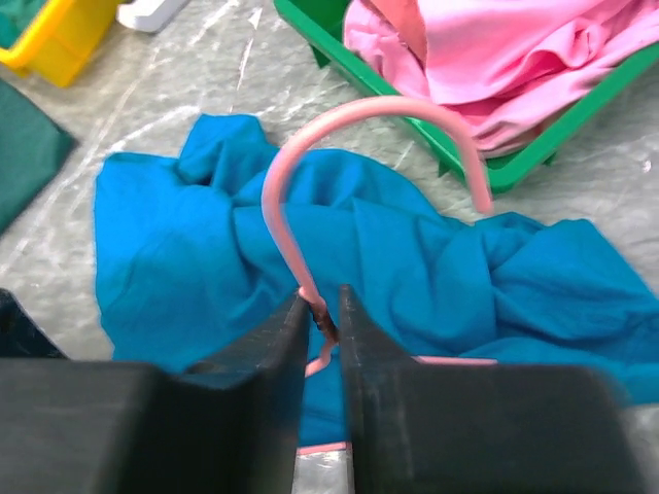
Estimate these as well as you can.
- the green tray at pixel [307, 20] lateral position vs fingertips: 20 millimetres to the left
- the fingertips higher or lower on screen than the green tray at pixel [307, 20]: lower
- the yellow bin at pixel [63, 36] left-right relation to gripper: left
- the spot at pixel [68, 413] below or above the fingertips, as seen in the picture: below
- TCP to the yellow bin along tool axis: 338 millimetres
